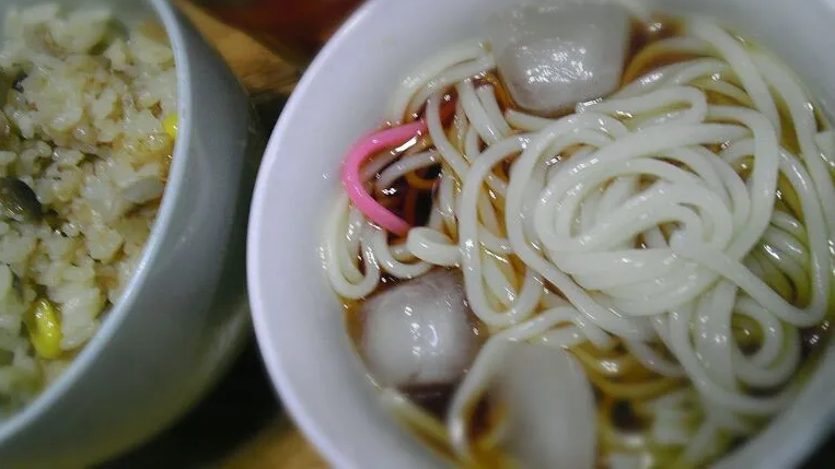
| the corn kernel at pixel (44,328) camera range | 261 millimeters |
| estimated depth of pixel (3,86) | 277 millimeters |
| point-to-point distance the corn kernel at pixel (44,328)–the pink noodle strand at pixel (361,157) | 75 millimeters |
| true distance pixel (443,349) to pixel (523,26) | 68 millimeters |
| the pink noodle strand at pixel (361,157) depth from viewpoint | 265 millimeters |
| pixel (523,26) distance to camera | 260 millimeters |
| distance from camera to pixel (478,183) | 260 millimeters |
